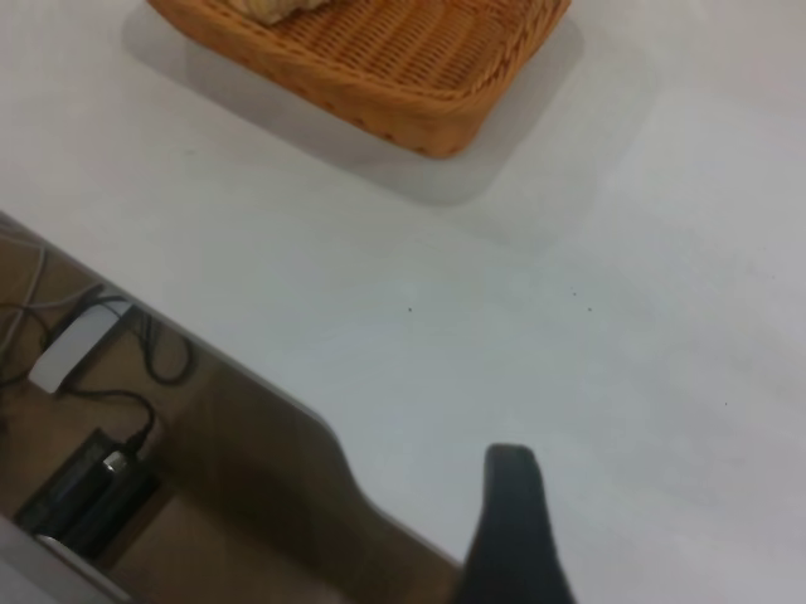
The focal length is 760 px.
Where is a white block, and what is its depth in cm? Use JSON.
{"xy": [69, 346], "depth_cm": 132.0}
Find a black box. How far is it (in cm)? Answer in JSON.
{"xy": [88, 503], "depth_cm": 117.0}
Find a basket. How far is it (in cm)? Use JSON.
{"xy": [403, 101], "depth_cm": 42.2}
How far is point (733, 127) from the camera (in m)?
0.53
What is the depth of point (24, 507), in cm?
116.8
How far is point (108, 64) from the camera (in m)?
0.55
